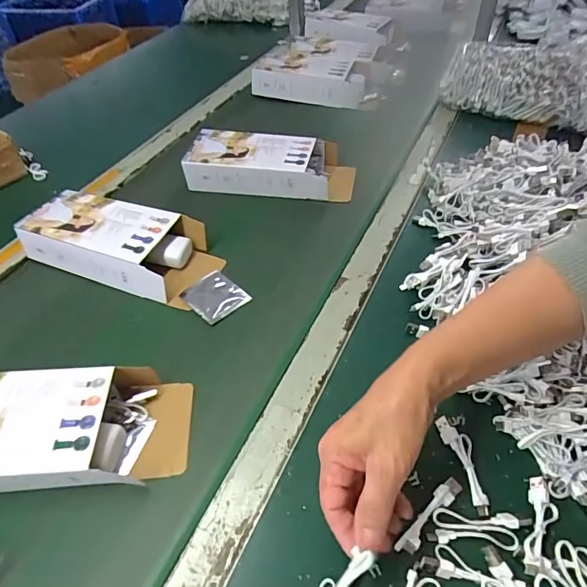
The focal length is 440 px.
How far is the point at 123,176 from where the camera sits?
0.712 m

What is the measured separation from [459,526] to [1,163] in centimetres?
78.1

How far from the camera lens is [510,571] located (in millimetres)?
316

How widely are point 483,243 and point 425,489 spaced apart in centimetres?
28.9

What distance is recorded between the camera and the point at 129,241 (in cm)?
53.6

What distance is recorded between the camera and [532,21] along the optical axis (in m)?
1.047

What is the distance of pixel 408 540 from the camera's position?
332 millimetres

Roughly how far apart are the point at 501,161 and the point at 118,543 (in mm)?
610

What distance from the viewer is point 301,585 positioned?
1.077ft

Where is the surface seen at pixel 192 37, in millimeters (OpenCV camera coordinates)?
(-294, -746, 1269)

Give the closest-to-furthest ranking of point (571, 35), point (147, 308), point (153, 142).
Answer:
point (147, 308)
point (153, 142)
point (571, 35)

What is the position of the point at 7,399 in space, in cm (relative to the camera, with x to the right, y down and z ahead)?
(-25.7, 9.4, 39.3)

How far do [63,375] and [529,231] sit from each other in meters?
0.503

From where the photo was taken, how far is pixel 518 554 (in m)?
0.333

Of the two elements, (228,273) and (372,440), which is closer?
(372,440)

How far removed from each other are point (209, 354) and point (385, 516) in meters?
0.252

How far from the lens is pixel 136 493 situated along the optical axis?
1.275 feet

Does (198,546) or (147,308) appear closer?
(198,546)

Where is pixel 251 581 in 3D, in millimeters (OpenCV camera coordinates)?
(-31, 216, 332)

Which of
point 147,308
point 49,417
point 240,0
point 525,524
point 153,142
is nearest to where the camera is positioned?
point 525,524

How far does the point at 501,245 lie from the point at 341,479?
0.330 metres

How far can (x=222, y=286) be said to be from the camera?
1.783 feet
